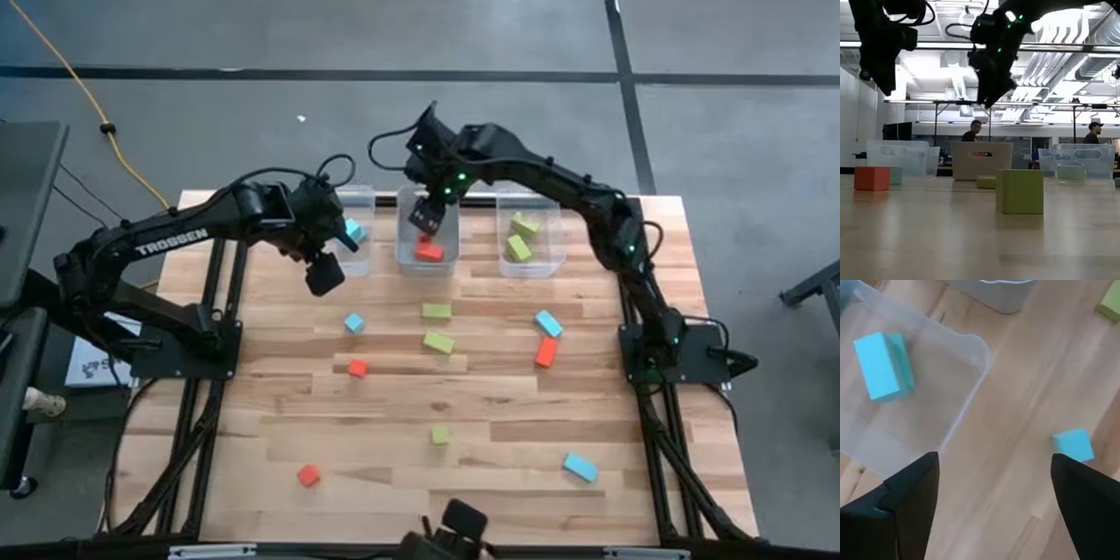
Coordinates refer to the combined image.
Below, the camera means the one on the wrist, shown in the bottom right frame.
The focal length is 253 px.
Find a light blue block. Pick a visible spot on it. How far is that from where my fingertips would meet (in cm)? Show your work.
Where the fingertips would meet: at (1003, 466), depth ≈ 11.0 cm
Light blue block: at (883, 364), depth ≈ 23.3 cm
Forward = object depth − fingertip depth = 23.3 − 11.0 = 12.3 cm
Right of the fingertips ≈ -10.0 cm
Down from the fingertips ≈ -7.3 cm
Distance = √(forward² + right² + down²) = √(12.3² + (-10.0)² + (-7.3)²) = 17.5 cm
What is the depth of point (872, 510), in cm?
6.0
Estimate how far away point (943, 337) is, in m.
0.280
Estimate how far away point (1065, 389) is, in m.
0.273
